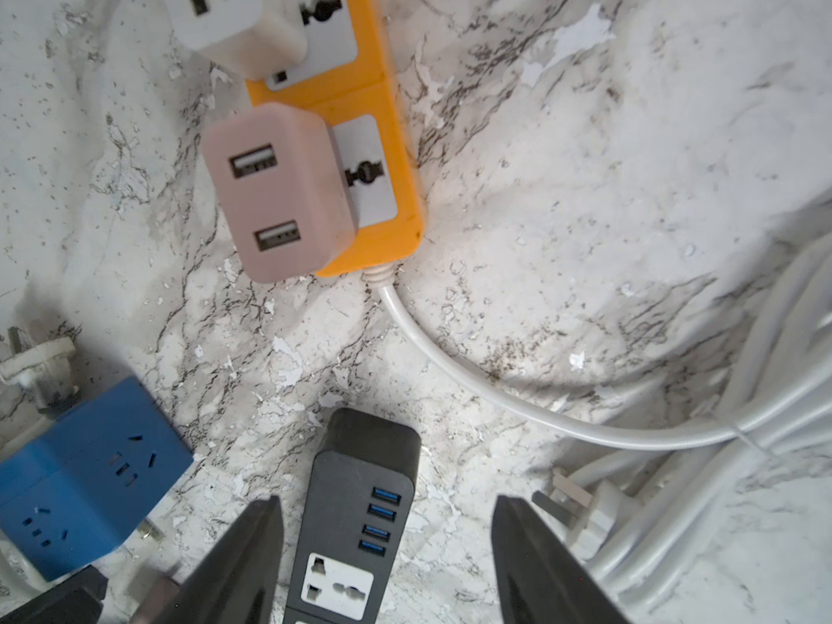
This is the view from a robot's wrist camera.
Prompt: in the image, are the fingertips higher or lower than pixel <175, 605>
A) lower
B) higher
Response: B)

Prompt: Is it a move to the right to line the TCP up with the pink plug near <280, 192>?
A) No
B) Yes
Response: A)

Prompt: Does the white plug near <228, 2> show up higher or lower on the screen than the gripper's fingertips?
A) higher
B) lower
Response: A)

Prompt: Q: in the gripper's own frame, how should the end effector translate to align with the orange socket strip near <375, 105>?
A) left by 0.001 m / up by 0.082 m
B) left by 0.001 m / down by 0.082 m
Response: A)

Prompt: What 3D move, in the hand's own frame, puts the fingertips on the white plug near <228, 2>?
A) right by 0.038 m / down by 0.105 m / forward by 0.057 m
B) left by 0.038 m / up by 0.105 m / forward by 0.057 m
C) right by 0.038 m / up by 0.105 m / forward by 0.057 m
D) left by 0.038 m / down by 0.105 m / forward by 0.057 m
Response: B)

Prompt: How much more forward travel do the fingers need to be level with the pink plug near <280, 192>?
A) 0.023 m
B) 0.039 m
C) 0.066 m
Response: B)

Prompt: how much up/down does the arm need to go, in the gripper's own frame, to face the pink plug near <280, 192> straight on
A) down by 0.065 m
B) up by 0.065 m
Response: B)

